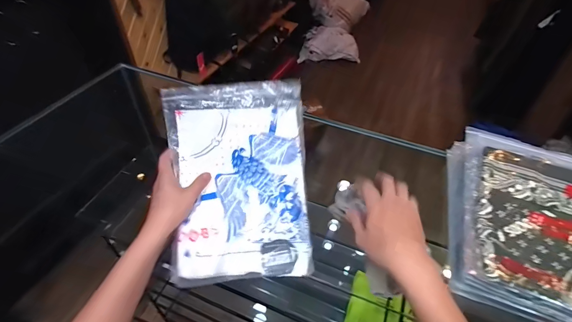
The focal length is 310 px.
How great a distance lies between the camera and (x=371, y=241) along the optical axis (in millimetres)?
418

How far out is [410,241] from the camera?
411mm

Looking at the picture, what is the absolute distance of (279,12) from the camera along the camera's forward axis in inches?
102.74

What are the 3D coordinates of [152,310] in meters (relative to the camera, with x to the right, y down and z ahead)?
(-0.628, 0.705, 1.435)

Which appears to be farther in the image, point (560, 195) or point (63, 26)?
point (63, 26)

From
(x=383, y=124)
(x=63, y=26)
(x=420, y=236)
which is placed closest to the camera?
(x=420, y=236)

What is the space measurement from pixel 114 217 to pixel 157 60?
93.8cm

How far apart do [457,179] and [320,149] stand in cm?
179.2

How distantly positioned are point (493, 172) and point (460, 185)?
0.201 feet

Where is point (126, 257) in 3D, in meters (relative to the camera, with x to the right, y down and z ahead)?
(-0.224, 0.135, 0.427)

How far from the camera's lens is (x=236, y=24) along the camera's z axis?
2014mm

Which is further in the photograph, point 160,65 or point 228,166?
point 160,65

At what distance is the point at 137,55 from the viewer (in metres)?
1.653

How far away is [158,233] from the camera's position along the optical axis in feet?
1.481

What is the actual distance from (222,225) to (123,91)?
0.721 metres

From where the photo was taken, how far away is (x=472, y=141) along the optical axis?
2.159ft

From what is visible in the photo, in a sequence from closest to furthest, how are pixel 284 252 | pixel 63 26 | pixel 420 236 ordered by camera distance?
pixel 420 236
pixel 284 252
pixel 63 26

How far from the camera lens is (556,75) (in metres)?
1.962

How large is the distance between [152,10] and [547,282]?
189.4 cm

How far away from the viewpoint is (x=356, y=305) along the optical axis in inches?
39.91

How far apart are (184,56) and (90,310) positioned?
177.1 cm

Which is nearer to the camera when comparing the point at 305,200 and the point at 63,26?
the point at 305,200

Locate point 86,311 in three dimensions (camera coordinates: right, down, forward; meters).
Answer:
(-0.258, 0.194, 0.394)
